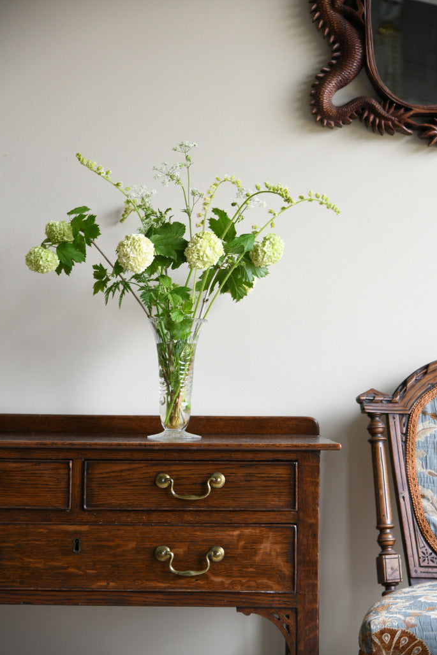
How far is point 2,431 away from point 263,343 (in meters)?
0.84

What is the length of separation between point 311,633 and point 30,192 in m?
1.49

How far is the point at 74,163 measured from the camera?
1.83 meters

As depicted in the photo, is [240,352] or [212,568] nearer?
[212,568]

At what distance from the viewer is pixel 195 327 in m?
1.54

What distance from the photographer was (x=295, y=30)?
71.9 inches

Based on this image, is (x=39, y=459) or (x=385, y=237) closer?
(x=39, y=459)

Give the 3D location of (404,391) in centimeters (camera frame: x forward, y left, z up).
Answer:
(160, -52, -18)

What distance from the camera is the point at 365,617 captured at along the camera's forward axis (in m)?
1.18

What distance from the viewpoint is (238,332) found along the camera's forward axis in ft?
5.84

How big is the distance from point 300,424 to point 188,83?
1138mm

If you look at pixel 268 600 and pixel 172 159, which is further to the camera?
pixel 172 159

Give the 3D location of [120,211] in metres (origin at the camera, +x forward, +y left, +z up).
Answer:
(1.80, 0.31, 0.37)

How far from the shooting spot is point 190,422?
169cm

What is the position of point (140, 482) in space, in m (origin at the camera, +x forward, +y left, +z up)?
(1.32, 0.18, -0.36)

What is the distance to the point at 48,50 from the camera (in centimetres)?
186

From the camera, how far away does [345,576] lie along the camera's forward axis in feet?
5.60

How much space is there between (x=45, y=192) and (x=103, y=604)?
123cm

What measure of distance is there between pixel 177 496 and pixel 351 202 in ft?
3.48

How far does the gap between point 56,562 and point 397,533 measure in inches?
39.3

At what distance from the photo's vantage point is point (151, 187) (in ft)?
5.90
